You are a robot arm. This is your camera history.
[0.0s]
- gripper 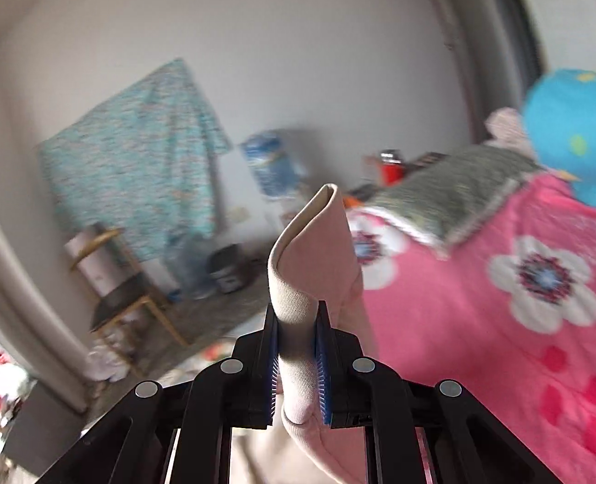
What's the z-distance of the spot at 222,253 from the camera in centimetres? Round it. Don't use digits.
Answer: one hundred seventy-three centimetres
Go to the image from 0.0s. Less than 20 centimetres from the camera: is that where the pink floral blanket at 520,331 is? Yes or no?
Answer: no
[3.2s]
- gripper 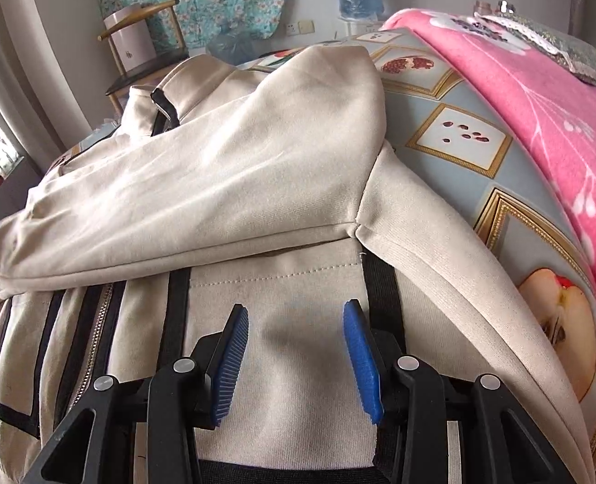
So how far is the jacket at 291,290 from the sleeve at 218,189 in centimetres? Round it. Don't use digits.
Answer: seven centimetres
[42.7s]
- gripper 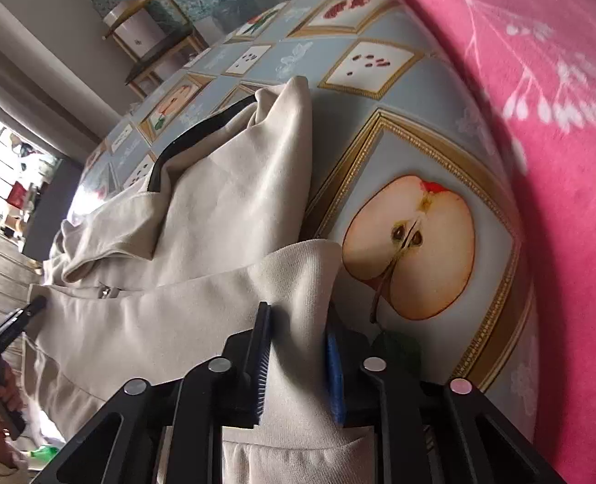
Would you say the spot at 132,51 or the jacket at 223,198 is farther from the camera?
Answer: the spot at 132,51
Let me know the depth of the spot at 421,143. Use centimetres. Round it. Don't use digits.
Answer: fifteen centimetres
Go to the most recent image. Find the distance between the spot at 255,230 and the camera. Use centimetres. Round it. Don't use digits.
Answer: sixteen centimetres
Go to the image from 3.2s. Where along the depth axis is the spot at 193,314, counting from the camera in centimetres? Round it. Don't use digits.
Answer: thirteen centimetres
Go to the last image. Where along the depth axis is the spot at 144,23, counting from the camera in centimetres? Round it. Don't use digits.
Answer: one hundred twelve centimetres
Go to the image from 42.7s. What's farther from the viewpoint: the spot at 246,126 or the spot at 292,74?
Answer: the spot at 292,74
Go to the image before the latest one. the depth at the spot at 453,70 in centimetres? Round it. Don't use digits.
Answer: twenty-one centimetres
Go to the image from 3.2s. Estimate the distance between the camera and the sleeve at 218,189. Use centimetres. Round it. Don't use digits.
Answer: fifteen centimetres
